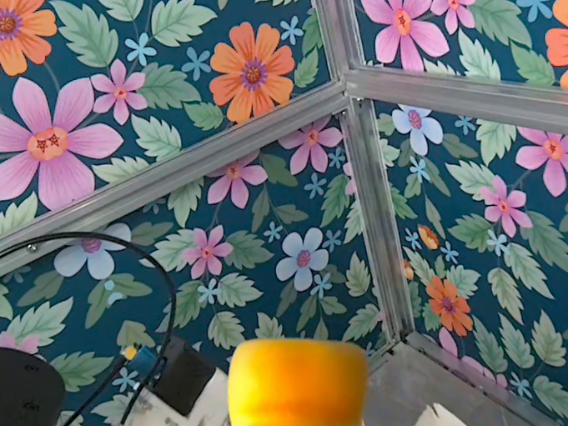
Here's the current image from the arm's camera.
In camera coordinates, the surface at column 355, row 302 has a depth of 0.89 meters.
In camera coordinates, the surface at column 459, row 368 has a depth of 0.82 meters.
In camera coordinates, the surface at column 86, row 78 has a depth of 0.60 meters.
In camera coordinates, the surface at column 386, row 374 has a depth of 0.83 meters.
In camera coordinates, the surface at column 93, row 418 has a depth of 0.71 meters.
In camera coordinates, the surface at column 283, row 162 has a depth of 0.75 meters.
